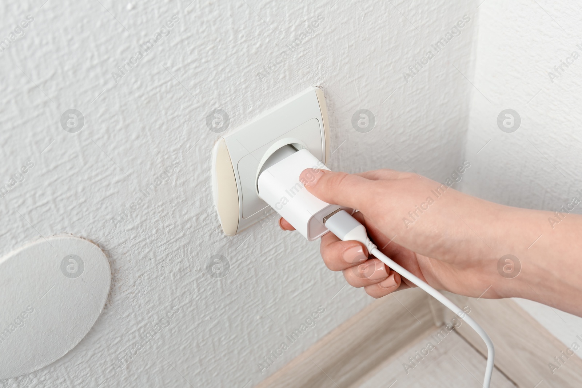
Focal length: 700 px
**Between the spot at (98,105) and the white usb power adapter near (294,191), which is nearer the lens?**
The spot at (98,105) is in front.

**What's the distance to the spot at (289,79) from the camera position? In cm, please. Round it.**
Close to 36 cm.

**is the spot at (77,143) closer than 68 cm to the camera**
yes

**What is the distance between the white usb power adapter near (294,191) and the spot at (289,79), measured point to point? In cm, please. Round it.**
6 cm

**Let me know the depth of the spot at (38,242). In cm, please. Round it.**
The depth is 33 cm.

